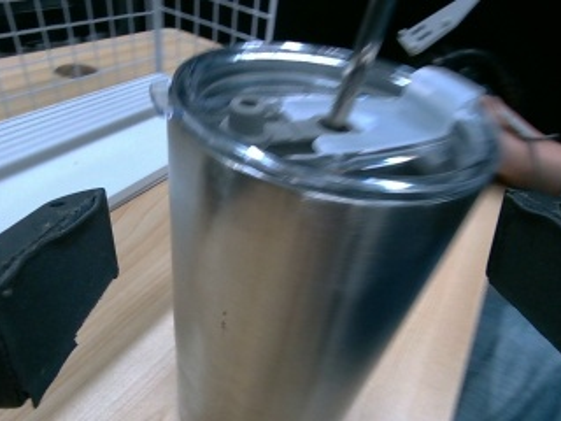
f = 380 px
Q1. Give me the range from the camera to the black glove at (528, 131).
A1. not in this picture

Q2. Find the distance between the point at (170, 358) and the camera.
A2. 8.1 inches

